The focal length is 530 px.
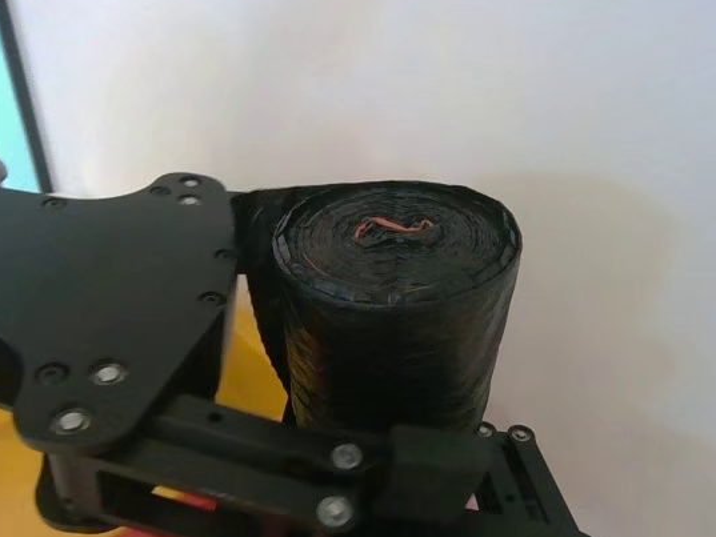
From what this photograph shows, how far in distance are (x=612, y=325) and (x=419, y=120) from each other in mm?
115

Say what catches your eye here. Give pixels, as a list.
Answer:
- garbage bag (395, 300)

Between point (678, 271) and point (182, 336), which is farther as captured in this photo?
point (678, 271)

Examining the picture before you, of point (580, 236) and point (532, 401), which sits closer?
point (580, 236)

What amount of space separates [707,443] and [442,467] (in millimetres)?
126

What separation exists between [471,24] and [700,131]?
0.090 metres

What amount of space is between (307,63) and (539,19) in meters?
0.136

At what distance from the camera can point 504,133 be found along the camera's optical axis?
19.6cm

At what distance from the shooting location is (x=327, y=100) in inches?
10.80

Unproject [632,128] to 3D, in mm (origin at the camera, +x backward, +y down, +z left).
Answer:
(-158, -42, -83)

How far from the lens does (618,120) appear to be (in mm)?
161

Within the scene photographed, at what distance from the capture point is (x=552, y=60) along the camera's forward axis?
0.567 feet

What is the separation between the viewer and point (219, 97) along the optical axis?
0.354m

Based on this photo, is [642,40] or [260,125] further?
[260,125]

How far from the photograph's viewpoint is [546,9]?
0.170m

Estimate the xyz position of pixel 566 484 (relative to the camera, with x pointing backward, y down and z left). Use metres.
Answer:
(-0.219, 0.092, -0.088)

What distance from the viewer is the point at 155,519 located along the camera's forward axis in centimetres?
9.7

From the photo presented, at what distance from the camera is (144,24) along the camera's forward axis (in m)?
0.407
